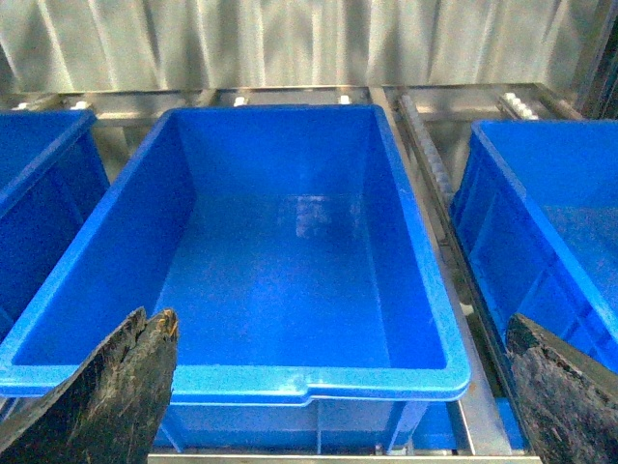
**Estimate how far from the lens point (542, 294) is. No need to be exact. Say it as you would aloud.**
three hundred ninety-nine millimetres

**Hey, which is nearer the camera, the deep blue plastic box at (289, 383) or point (91, 420)?**
point (91, 420)

**Straight-line distance, point (213, 381) to point (487, 146)? No need to be exact. Say it as you would aloud.**
four hundred eighty-six millimetres

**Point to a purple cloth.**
no purple cloth in this image

